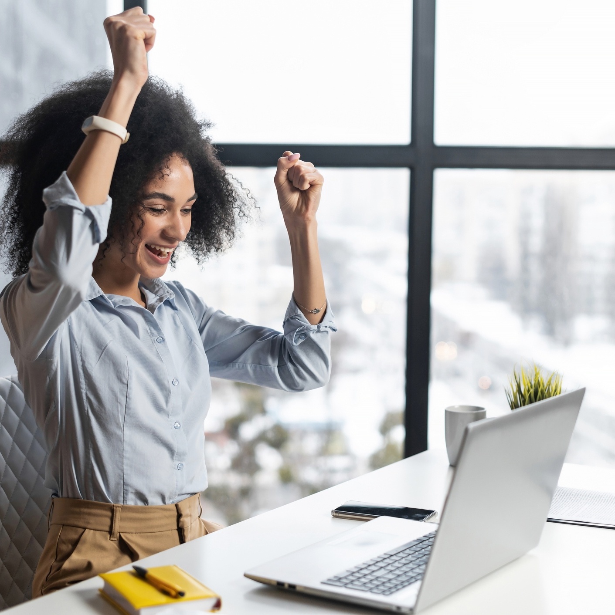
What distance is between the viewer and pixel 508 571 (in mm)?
997

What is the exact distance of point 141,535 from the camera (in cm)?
129

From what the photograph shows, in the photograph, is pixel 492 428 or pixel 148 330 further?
pixel 148 330

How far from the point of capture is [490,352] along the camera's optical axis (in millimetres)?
2375

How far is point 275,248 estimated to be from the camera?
2375 millimetres

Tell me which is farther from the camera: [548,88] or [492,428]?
[548,88]

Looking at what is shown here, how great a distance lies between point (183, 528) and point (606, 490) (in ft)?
2.90

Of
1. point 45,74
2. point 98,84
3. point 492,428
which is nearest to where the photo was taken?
point 492,428

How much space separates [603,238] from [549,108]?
469 millimetres

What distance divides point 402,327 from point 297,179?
2.96 feet

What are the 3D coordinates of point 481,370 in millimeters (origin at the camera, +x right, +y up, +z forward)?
(602, -217, 2381)

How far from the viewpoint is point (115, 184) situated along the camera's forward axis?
1421mm

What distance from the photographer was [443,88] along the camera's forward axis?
228cm

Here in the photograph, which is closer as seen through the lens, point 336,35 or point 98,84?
point 98,84

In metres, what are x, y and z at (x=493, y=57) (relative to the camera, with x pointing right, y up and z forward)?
(0.61, 0.82, 2.26)

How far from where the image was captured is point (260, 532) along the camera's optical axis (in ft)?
3.78

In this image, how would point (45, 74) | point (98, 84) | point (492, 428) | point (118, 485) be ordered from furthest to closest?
point (45, 74), point (98, 84), point (118, 485), point (492, 428)

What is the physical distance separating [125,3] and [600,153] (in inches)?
63.7

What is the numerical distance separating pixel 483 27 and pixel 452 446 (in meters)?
1.42

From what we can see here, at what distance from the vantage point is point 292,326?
1.63m

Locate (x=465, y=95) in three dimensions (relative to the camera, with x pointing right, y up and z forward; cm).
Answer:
(52, 70, 228)

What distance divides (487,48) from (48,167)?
4.92ft

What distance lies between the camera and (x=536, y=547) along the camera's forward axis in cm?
109
